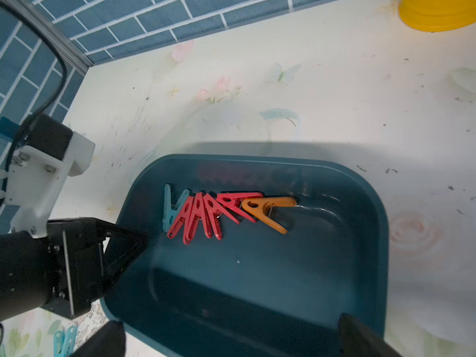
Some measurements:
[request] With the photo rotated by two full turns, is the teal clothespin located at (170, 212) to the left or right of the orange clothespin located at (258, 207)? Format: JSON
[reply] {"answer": "left"}
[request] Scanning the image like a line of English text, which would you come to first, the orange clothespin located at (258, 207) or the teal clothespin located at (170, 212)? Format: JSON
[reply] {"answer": "the teal clothespin"}
